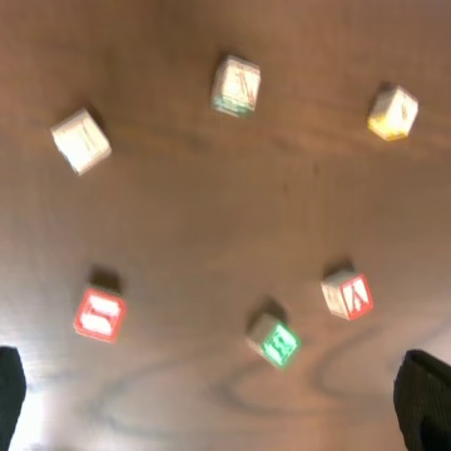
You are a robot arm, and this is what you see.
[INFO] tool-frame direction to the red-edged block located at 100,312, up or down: down
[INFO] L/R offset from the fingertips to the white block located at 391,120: right 0.176m
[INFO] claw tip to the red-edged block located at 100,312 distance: 0.223m
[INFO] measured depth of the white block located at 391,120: 0.385m
